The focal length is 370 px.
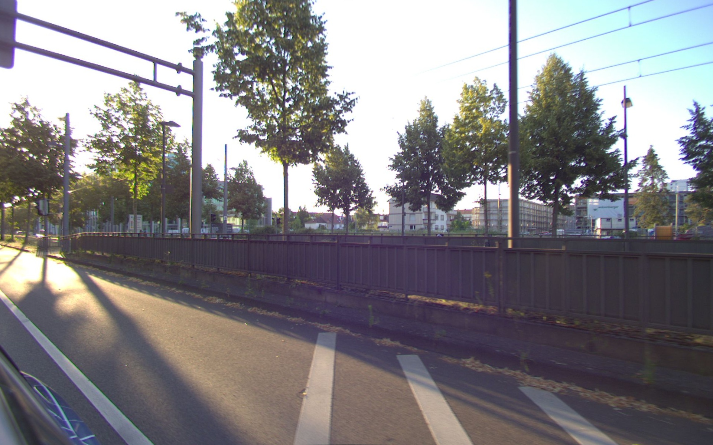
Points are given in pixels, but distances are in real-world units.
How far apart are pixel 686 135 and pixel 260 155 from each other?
77.7ft

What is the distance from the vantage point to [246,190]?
176 ft

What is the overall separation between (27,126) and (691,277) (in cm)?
3604

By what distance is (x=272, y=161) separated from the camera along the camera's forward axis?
380 inches

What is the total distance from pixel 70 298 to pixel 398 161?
78.9ft

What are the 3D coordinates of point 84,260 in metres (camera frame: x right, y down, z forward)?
(-12.20, 1.76, 16.94)

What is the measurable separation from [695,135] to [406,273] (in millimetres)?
23645

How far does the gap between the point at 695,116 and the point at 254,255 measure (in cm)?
2466

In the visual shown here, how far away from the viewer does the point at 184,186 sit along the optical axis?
34.6m

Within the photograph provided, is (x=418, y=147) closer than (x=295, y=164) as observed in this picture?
No

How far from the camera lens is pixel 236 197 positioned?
168ft

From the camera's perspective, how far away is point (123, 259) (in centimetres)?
1410

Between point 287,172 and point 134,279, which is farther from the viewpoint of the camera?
point 134,279

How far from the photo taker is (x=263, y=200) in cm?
5326

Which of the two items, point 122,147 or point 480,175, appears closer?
point 122,147

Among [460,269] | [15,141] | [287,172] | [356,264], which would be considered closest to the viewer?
[460,269]

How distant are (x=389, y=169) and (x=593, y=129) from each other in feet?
45.5

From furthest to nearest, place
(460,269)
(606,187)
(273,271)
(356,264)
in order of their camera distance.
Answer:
(606,187) → (273,271) → (356,264) → (460,269)

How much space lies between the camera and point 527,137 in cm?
1509

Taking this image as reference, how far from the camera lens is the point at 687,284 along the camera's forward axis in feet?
11.4

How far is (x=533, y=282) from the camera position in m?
4.33

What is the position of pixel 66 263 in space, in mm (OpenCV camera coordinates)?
(-13128, 1893, 17081)

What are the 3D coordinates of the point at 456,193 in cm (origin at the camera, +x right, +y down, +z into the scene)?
(861, -224, 3037)
